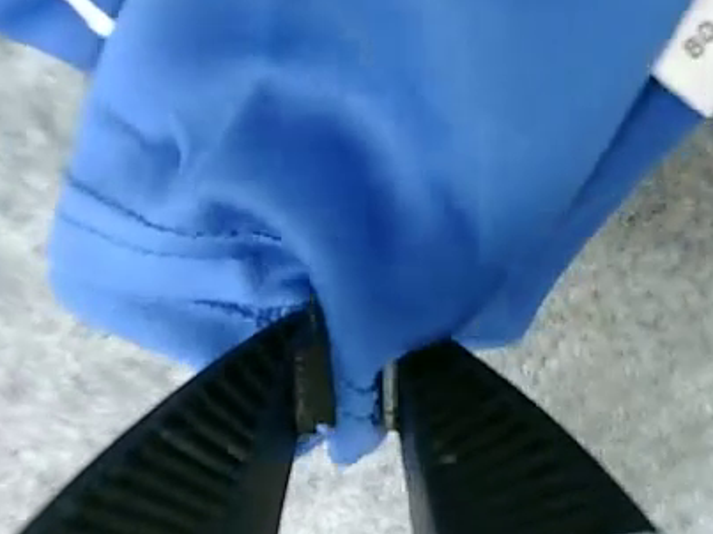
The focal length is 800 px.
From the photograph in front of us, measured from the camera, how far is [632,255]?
0.168 m

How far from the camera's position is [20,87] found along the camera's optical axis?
148 mm

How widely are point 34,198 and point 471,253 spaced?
0.291 ft

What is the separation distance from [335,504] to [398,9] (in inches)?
5.43

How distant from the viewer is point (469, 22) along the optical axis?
0.116 meters

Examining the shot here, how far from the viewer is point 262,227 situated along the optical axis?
0.135 m

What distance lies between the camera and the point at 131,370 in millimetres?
186

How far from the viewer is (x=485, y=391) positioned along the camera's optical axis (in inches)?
4.40

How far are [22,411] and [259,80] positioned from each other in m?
0.112

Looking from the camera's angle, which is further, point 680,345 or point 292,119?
point 680,345

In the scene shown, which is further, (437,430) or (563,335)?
(563,335)

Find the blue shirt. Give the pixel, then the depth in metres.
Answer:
(360,121), 0.126 metres

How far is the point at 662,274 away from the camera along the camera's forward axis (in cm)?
17.1

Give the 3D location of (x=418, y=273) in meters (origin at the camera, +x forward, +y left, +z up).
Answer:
(0.132, -0.010, -0.001)

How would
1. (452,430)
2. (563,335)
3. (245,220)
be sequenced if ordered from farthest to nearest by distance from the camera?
(563,335) → (245,220) → (452,430)

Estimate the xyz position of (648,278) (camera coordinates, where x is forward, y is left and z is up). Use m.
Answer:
(0.172, -0.062, -0.002)

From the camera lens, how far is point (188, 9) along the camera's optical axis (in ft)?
0.392

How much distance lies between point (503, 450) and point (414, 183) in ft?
0.153
